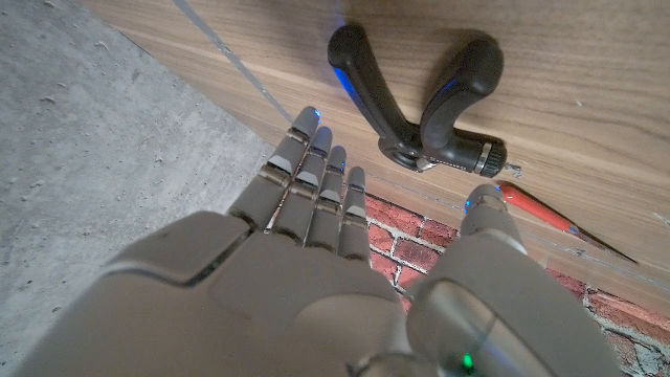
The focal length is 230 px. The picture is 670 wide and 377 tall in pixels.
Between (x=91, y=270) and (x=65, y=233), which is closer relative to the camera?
(x=65, y=233)

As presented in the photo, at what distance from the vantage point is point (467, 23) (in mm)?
95

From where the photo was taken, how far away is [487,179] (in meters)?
0.23

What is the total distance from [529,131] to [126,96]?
1.571ft

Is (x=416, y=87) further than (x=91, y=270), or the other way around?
(x=91, y=270)

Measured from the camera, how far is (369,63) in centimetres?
12.5

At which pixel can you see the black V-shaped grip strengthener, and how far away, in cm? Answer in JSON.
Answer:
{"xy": [445, 112], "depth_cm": 11.8}

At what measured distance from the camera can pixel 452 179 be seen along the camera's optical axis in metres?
0.28

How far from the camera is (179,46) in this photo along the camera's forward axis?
0.26m

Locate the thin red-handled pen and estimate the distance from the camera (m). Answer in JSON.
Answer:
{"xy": [550, 221], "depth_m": 0.229}

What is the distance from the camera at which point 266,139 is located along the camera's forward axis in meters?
0.60

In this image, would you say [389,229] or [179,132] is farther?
[389,229]

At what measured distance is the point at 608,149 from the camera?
12.5 cm

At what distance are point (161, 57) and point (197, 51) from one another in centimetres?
12.7

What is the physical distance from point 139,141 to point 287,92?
0.974 ft

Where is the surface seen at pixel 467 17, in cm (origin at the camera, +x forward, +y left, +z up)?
(9.3, -5.1, 6.6)

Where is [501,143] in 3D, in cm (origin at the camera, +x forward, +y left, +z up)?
(16.1, -11.3, 3.4)

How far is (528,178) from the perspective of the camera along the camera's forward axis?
0.19 m
